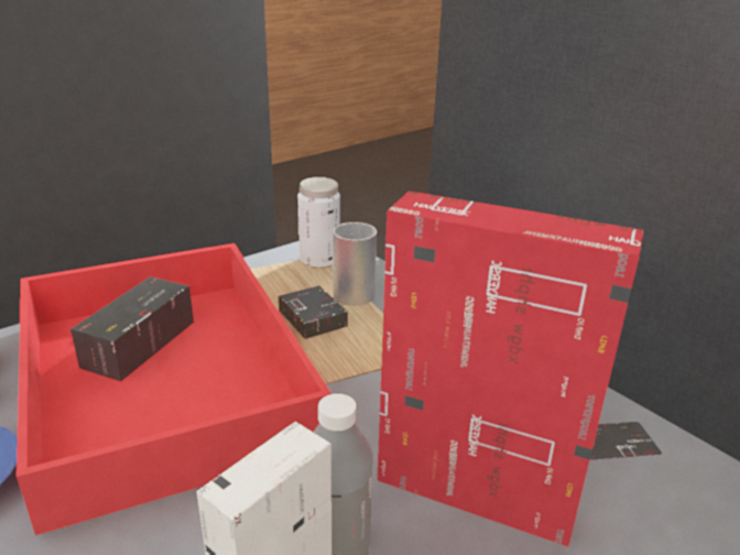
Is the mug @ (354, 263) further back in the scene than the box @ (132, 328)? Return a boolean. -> True
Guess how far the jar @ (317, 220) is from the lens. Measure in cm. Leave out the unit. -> 104.8
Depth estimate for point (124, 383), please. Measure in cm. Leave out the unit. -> 80.1
